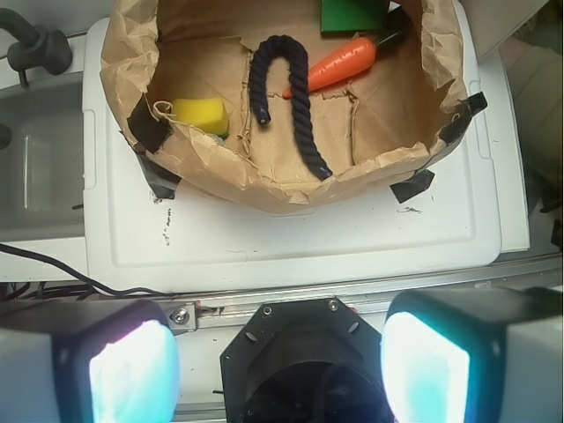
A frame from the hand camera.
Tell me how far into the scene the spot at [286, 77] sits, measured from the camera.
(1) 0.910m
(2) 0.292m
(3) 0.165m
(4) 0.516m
2
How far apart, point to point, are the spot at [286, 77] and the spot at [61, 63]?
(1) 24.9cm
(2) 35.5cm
1
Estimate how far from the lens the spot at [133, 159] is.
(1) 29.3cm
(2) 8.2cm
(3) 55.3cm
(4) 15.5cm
1
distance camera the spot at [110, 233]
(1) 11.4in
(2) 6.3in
1
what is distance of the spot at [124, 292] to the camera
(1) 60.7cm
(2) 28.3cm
2
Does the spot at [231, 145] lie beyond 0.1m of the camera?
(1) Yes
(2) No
1
